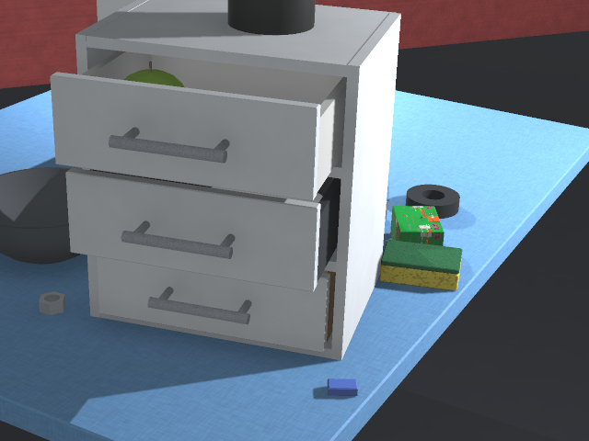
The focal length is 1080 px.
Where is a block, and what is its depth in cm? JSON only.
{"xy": [341, 387], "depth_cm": 103.6}
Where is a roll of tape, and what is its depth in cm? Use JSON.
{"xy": [434, 198], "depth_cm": 145.9}
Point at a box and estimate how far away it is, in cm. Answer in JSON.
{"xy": [416, 225], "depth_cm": 130.2}
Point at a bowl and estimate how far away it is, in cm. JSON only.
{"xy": [35, 209], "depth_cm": 134.4}
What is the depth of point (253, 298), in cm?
108.0
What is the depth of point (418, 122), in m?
1.753
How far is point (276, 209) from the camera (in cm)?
96.8
